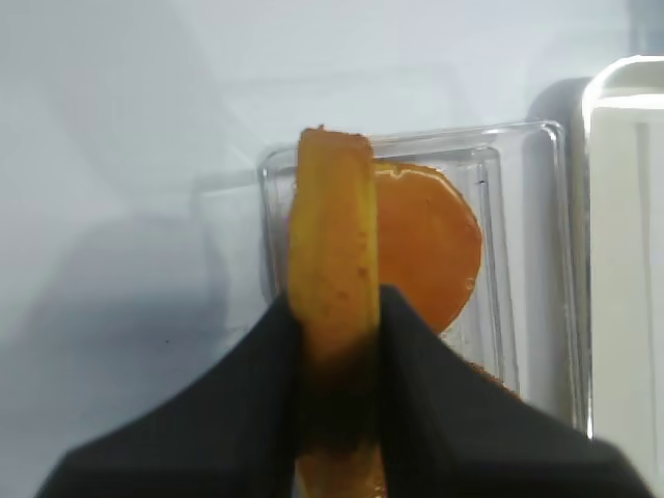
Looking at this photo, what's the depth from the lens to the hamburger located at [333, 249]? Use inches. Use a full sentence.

From the lens, the hamburger located at [333, 249] is about 4.0 inches away.

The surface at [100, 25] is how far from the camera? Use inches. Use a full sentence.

Relative to the camera, the surface at [100, 25] sits at a depth of 9.6 inches.

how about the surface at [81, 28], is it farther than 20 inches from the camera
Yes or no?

no

